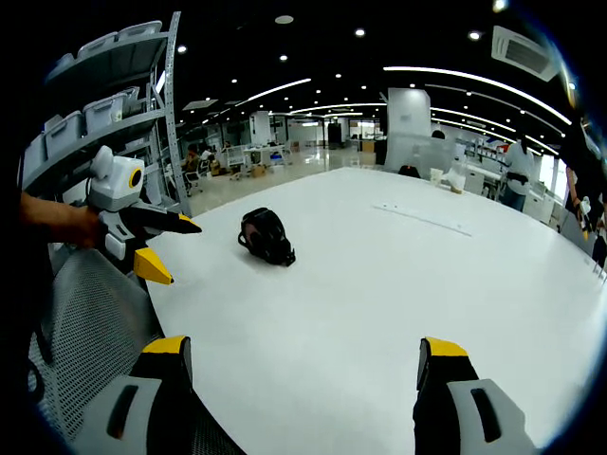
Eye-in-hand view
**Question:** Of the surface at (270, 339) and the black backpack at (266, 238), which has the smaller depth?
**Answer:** surface at (270, 339)

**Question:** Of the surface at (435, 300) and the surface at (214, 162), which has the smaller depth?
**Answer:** surface at (435, 300)

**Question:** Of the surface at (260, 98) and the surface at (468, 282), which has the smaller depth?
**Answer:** surface at (468, 282)

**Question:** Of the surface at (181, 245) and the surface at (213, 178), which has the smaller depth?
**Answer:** surface at (181, 245)

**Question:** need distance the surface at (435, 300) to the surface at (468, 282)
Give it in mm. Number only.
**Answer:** 91

